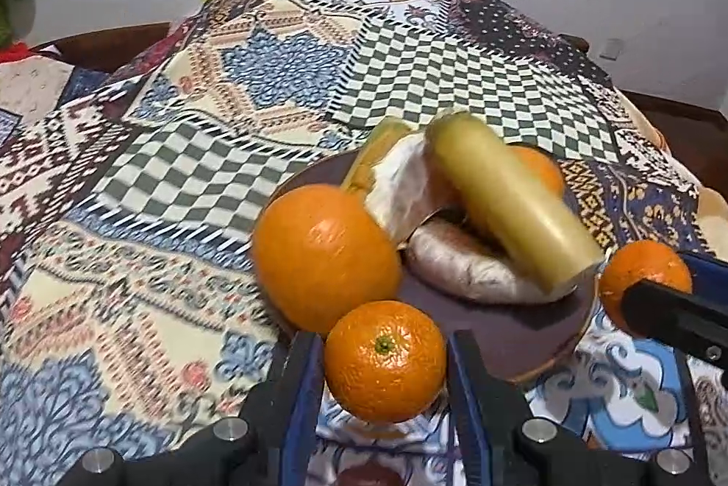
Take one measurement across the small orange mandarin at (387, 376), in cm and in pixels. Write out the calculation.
Actual span ≈ 3.3 cm
Edges: (379, 300), (392, 424)
Span in the image = sqrt((392 - 379)^2 + (424 - 300)^2) = 125 px
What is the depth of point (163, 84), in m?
0.344
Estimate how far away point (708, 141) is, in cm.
172.7
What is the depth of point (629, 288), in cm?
13.2
